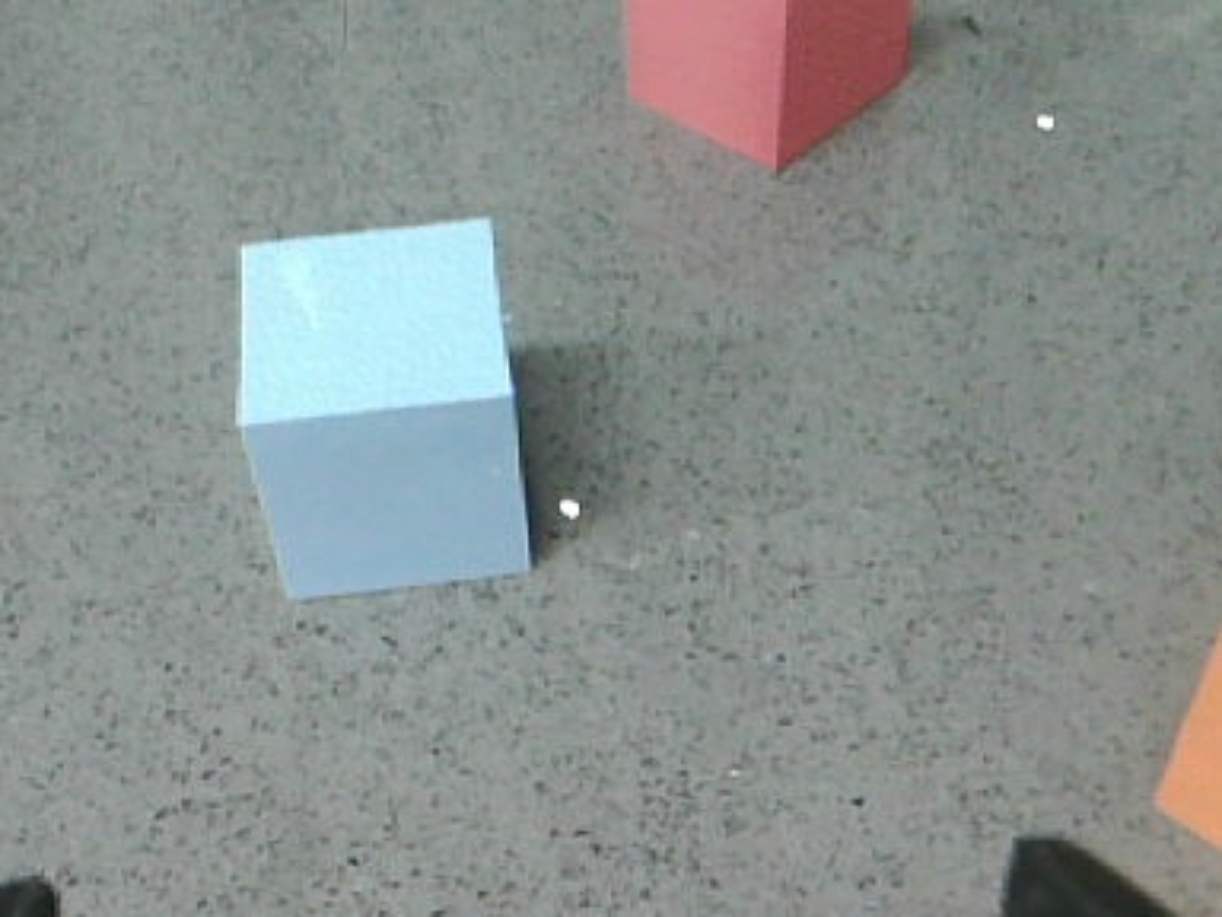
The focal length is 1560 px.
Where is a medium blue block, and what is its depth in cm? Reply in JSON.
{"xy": [377, 386], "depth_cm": 33.8}
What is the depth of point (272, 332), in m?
0.352
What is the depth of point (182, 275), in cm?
46.2
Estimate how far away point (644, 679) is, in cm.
35.8
